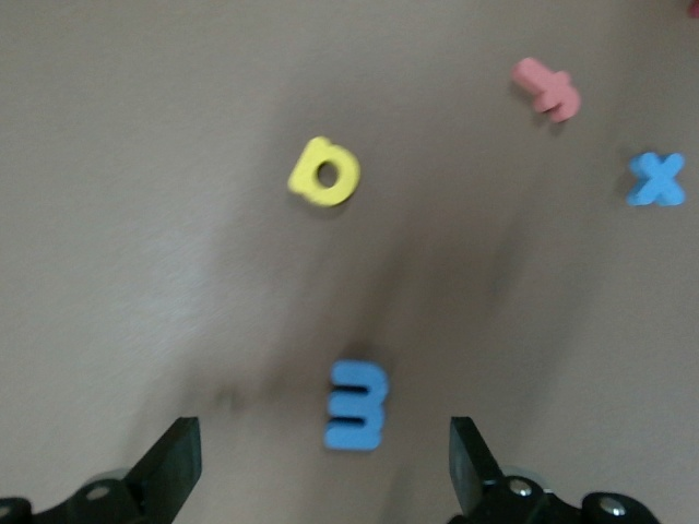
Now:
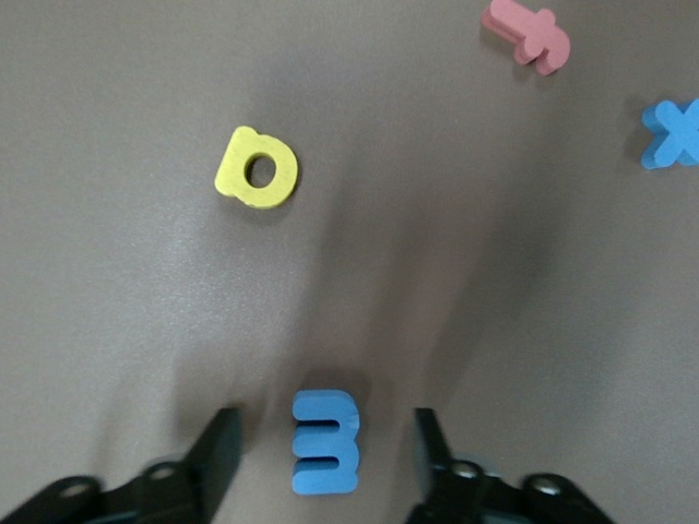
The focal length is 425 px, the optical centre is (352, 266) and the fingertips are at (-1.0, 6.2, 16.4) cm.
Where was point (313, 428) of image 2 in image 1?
[346, 392]
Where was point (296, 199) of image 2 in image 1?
[353, 200]
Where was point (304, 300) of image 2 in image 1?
[349, 284]
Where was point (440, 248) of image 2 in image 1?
[463, 253]
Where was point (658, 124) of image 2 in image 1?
[641, 171]
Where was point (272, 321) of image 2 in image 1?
[321, 299]
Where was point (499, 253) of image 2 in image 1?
[508, 263]
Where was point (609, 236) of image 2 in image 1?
[597, 256]
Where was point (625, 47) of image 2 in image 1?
[621, 107]
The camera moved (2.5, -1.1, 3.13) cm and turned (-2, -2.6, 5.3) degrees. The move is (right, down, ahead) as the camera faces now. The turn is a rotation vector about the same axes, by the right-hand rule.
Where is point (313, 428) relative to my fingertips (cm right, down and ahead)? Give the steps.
Match in image 1: (346, 392)
Lens distortion: small
Without the rotation = (346, 392) rotated by (2, 2.6, -5.3) degrees = (376, 375)
Disparity in x = 376 − 313 = 63 px
Pixels from centre = 376 − 352 = 24 px
Depth = (focal length × move right − pixels from centre × move ahead) ÷ disparity = (425 × 2.5 − 24 × 3.13) ÷ 63 = (1062.5 − 75.12) ÷ 63 = 987.38 ÷ 63 = 15.7 cm
Right of the camera = (x − centre x) × depth ÷ focal length = (313 − 352) × 15.7 ÷ 425 = -1.4 cm
Down from the camera = (y − centre y) × depth ÷ focal length = (428 − 266) × 15.7 ÷ 425 = 6.0 cm
Offset = (right, down, depth) − fingertips = (-1.4, 6.0, 15.7) − (-1.0, 6.2, 16.4) = (-0.4, -0.2, -0.7) cm
If I closed now, would that point be between the fingertips? yes
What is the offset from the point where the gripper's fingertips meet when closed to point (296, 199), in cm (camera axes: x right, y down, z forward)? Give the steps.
Match in image 1: (353, 200)
Lens distortion: small
Without the rotation = (353, 200) rotated by (2, 2.6, -5.3) degrees = (366, 184)
Disparity in x = 366 − 296 = 70 px
Pixels from centre = 366 − 352 = 14 px
Depth = (focal length × move right − pixels from centre × move ahead) ÷ disparity = (425 × 2.5 − 14 × 3.13) ÷ 70 = (1062.5 − 43.82) ÷ 70 = 1018.68 ÷ 70 = 14.6 cm
Right of the camera = (x − centre x) × depth ÷ focal length = (296 − 352) × 14.6 ÷ 425 = -1.9 cm
Down from the camera = (y − centre y) × depth ÷ focal length = (199 − 266) × 14.6 ÷ 425 = -2.3 cm
Offset = (right, down, depth) − fingertips = (-1.9, -2.3, 14.6) − (-1.0, 6.2, 16.4) = (-0.9, -8.5, -1.8) cm
If I closed now, would that point be between the fingertips? no
